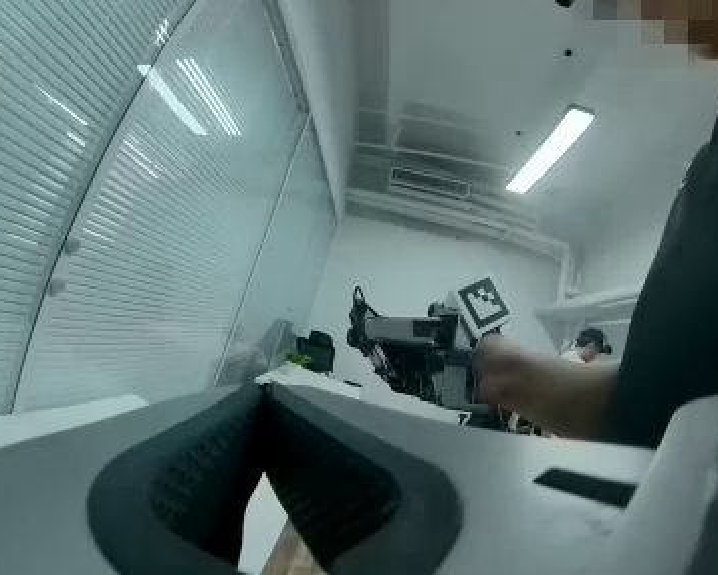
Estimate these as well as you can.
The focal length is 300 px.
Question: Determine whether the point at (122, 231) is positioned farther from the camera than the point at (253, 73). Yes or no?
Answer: no

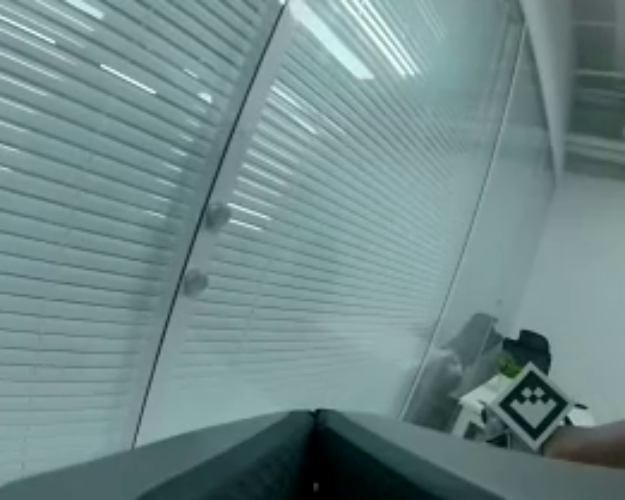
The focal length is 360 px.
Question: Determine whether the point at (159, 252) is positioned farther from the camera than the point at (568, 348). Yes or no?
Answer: no

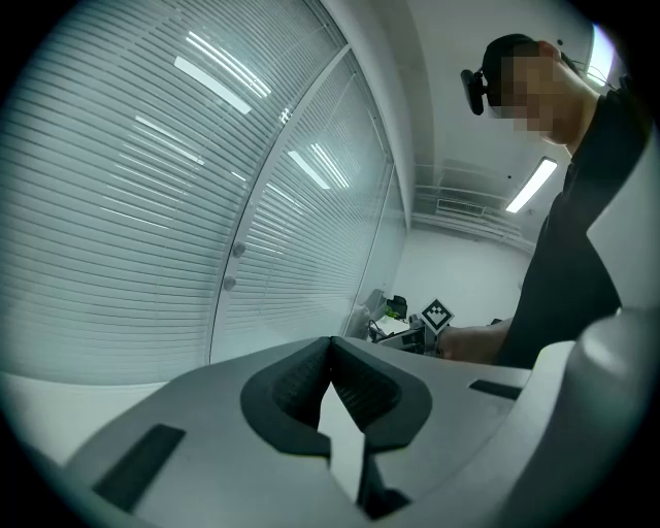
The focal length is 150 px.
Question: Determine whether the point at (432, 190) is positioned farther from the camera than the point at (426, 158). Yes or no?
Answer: yes

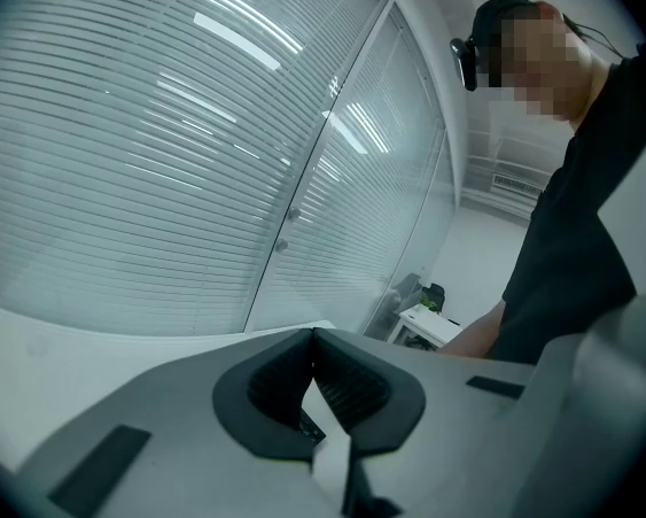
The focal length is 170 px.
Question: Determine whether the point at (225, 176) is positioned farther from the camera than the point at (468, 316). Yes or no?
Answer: no

